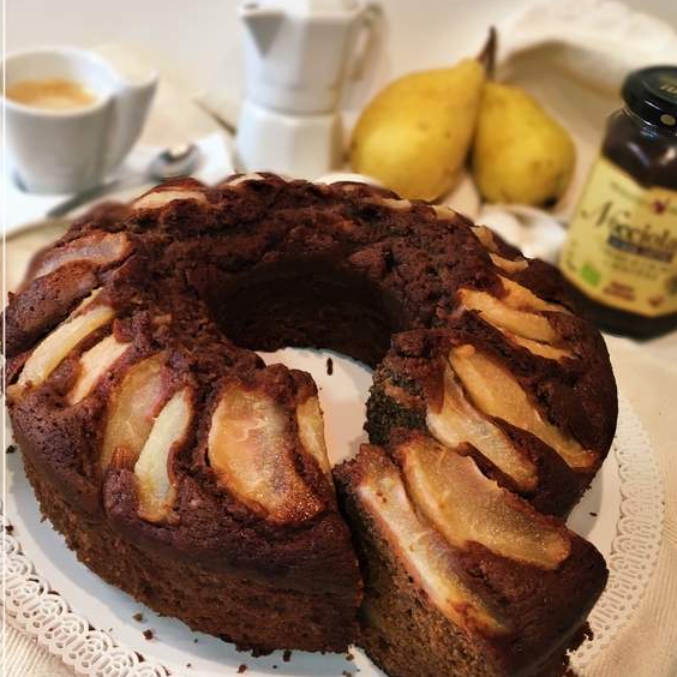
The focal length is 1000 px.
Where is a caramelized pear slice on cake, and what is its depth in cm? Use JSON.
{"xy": [419, 545], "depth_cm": 35.6}
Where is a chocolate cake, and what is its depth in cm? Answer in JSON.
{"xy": [253, 433], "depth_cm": 37.7}
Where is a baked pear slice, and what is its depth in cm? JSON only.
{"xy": [474, 507], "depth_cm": 36.2}
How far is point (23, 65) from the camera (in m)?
0.410
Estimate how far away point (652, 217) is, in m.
0.414
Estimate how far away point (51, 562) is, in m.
0.403
